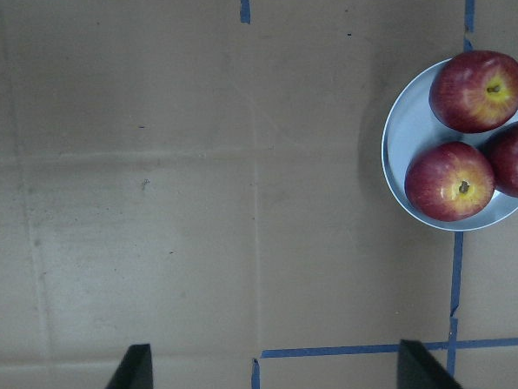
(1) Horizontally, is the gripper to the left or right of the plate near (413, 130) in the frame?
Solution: left
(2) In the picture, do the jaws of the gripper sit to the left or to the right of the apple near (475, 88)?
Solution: left
